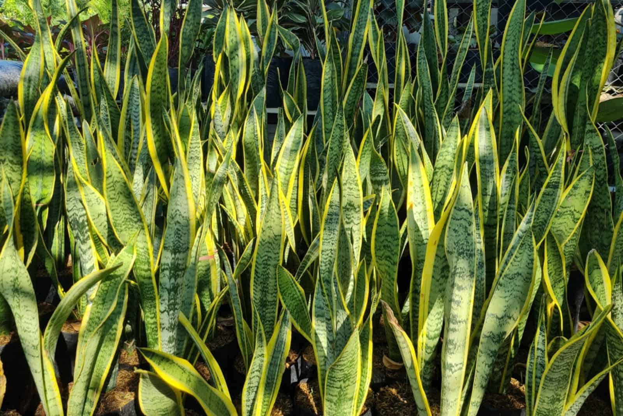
(1) What's the end-to-end length of the snake plant leaf located at (126, 231)?
Options: 0.60 m | 0.29 m | 0.42 m
Solution: 0.42 m
(2) What's the snake plant leaf located at (126, 231)'s width?
Options: 0.18 m | 0.09 m | 0.06 m | 0.12 m
Solution: 0.06 m
(3) Along the viewing direction, how far away is the snake plant leaf located at (126, 231)?
Options: 1.66 m | 0.86 m | 0.23 m | 0.45 m
Solution: 1.66 m
